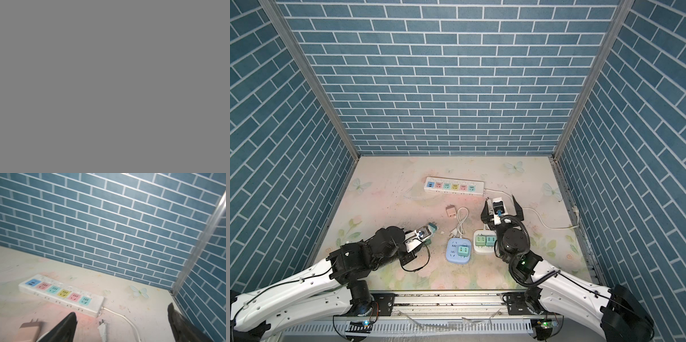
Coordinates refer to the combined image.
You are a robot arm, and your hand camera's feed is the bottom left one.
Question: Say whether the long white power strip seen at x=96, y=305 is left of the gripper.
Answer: yes

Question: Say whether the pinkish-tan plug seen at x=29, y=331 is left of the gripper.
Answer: yes

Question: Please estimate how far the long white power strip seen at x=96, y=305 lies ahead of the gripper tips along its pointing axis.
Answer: That'd be 18.6cm.

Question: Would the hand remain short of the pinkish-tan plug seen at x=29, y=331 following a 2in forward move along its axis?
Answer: yes

